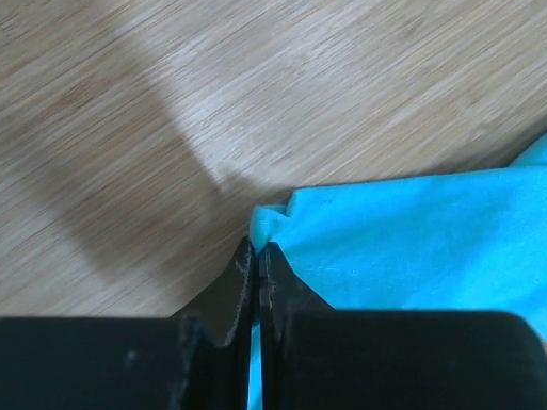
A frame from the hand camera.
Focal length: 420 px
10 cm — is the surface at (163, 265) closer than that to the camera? No.
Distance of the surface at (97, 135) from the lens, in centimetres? 12.0 cm.
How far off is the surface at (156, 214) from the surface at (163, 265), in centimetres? Best guess: 2.0 cm.
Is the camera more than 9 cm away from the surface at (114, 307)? Yes.
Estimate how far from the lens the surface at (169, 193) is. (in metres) Around 0.135 m.
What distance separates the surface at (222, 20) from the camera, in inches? Somewhere near 4.7 in.
